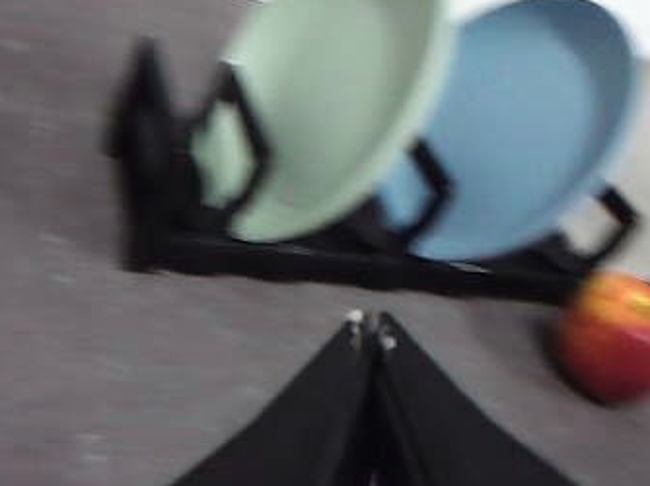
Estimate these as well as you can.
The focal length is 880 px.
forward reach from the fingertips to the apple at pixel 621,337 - 317 millimetres
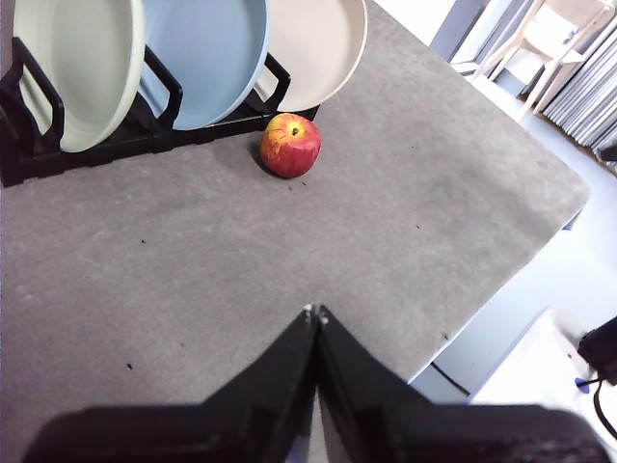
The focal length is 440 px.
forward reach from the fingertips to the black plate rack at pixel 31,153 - 294 millimetres
